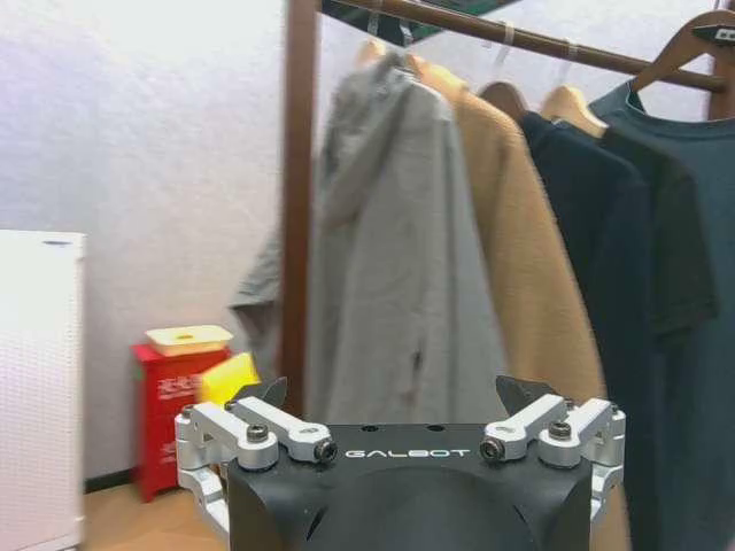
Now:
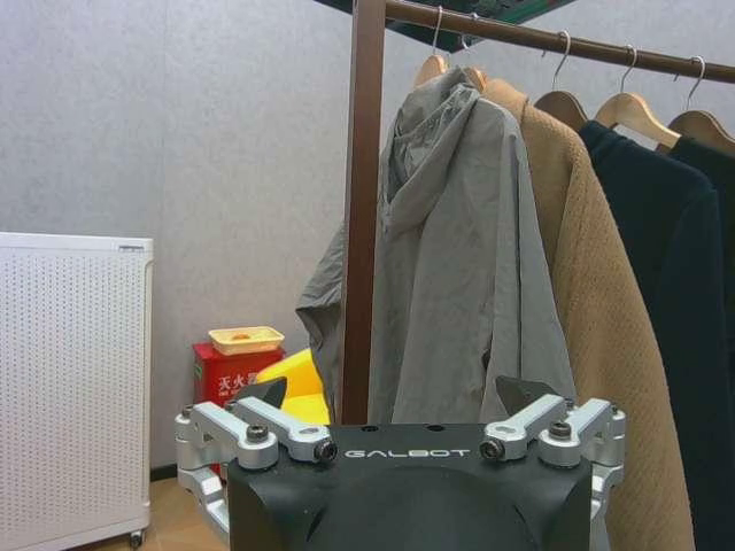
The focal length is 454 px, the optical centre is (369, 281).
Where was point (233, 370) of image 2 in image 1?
[176, 371]
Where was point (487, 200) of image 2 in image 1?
[421, 190]
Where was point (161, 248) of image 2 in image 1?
[94, 243]
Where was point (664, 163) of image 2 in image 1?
[596, 155]
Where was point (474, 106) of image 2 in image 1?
[410, 91]
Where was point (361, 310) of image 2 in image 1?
[295, 308]
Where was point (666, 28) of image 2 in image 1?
[605, 30]
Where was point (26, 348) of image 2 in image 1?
out of view
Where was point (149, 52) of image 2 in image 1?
[77, 31]
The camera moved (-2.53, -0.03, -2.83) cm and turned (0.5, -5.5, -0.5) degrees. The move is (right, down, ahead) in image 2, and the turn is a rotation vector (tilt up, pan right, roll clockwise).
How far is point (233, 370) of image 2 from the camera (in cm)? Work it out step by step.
Match in image 1: (176, 371)
Lens distortion: small
With the camera's turn undone = (176, 371) rotated by (-0.5, 5.5, 0.5) degrees = (225, 370)
Disparity in x = 225 - 233 = -8 px, too small to triangulate
Estimated depth: about 165.0 cm
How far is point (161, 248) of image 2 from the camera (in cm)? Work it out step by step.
Match in image 1: (94, 243)
Lens distortion: small
With the camera's turn undone = (94, 243) rotated by (-0.5, 5.5, 0.5) degrees = (151, 247)
Disparity in x = 151 - 161 = -10 px
Pixels from centre = 151 - 369 = -218 px
Depth = (focal length * move right - pixels from centre * move ahead) / disparity = (454 * (-2.53) - (-218) * (-2.83)) / (-10) = (-1148.62 - 616.94) / (-10) = -1765.56 / (-10) = 176.6 cm
